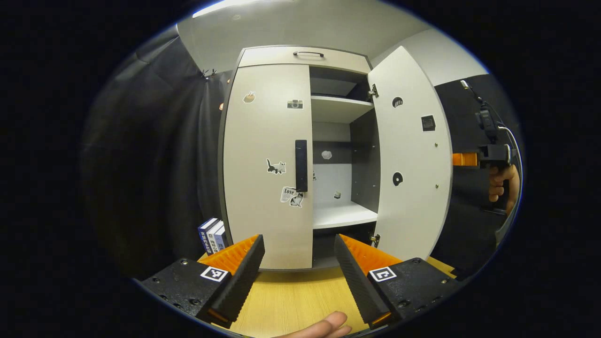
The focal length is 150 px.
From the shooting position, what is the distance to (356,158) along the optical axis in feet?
2.095

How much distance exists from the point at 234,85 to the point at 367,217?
2.139ft

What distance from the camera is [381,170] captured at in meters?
0.435

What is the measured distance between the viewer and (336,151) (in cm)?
69.7

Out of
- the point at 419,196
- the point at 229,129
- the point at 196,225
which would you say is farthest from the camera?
the point at 196,225

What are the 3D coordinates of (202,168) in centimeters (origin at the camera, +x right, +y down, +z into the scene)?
(-58.4, -2.0, 76.0)

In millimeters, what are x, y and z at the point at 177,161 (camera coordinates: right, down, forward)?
(-637, -56, 586)

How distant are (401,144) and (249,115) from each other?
42.1cm

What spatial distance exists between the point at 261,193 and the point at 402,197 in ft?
1.243

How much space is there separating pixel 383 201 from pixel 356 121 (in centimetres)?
40.6

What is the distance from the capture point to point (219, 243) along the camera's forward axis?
44.2 centimetres

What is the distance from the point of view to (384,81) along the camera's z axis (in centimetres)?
33.0

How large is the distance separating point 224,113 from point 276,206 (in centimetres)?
33.3

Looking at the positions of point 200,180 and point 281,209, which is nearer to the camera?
point 281,209

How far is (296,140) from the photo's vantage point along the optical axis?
356mm

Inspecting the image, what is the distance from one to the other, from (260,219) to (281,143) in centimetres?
24.2

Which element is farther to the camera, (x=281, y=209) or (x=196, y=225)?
(x=196, y=225)

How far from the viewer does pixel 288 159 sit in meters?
0.388

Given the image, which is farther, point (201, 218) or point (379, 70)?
point (201, 218)

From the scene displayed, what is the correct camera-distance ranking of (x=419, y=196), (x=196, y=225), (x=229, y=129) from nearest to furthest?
(x=419, y=196) → (x=229, y=129) → (x=196, y=225)

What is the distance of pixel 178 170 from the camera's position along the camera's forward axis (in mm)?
592

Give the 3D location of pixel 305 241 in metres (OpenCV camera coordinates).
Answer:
(0.016, 0.241, 0.406)

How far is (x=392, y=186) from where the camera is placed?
0.375 meters
